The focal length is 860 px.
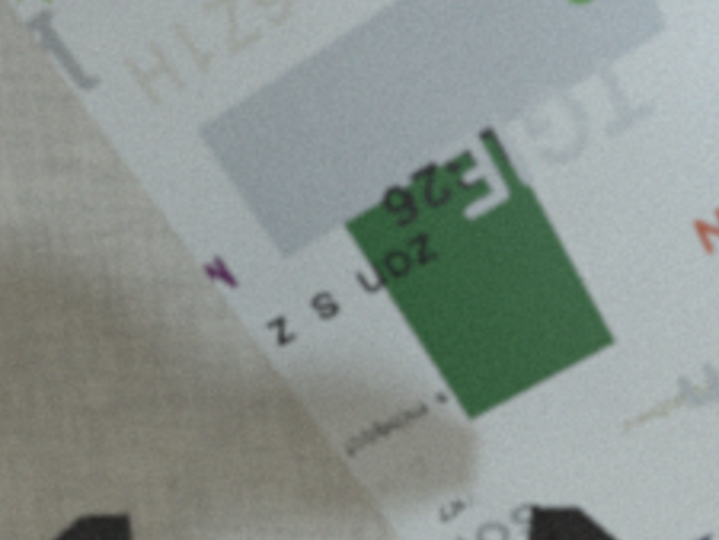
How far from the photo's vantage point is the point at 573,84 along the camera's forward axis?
0.138 meters

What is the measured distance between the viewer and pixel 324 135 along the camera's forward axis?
140 millimetres

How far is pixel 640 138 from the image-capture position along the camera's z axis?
141 mm

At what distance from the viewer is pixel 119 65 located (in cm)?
13.5
